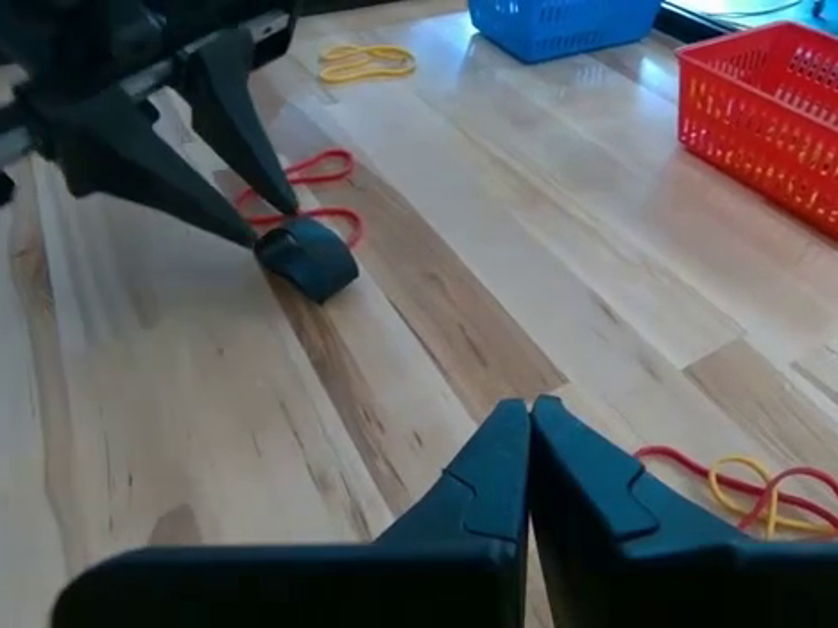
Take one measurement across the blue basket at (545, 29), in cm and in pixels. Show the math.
Real size ≈ 14.1 cm
Edge pixels: (480, 31), (647, 31)
Apparent size = 647 − 480 = 167 px
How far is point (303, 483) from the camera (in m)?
0.203
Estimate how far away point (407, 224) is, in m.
0.311
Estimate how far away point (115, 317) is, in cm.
25.6
